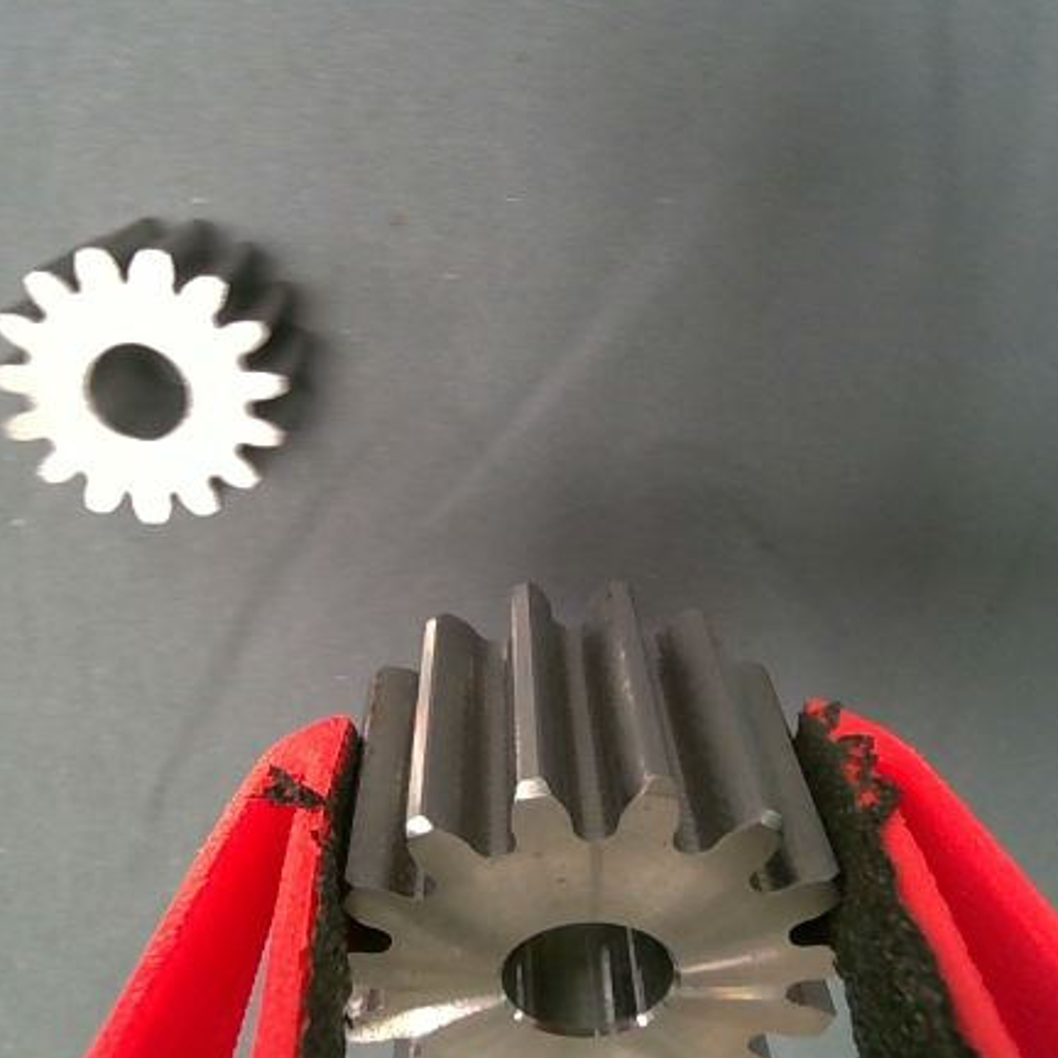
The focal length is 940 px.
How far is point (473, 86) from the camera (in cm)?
14.3
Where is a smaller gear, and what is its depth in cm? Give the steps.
Pixel: (140, 388)
Edges: (86, 246), (201, 516)
Size in the image = √((201 - 86)² + (516 - 246)²) = 293 px
Physical size ≈ 4.3 cm
Distance = focal length × physical size / size in the image = 940 × 4.3 / 293 = 13.8 cm
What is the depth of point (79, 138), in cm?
14.5
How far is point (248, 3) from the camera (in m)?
0.138
